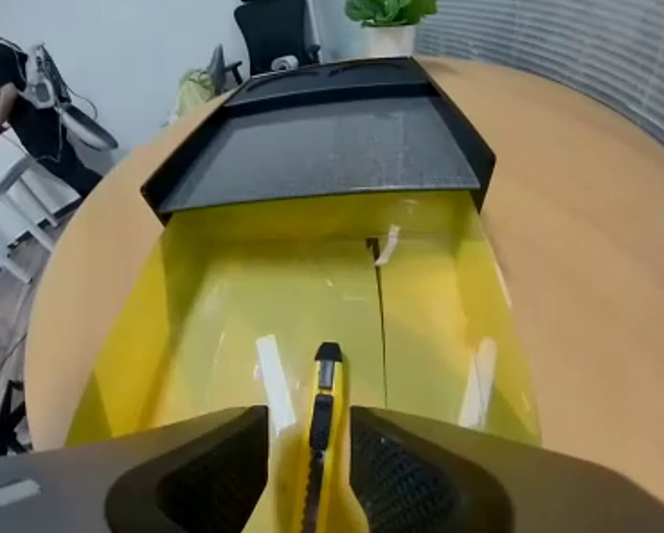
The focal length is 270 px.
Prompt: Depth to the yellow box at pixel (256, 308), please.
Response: Roughly 176mm from the viewpoint.

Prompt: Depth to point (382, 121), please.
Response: Roughly 193mm from the viewpoint.

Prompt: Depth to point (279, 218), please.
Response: Roughly 180mm from the viewpoint.

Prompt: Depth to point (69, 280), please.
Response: Roughly 233mm from the viewpoint.

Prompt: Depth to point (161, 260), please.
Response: Roughly 155mm from the viewpoint.

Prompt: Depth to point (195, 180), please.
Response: Roughly 172mm from the viewpoint.

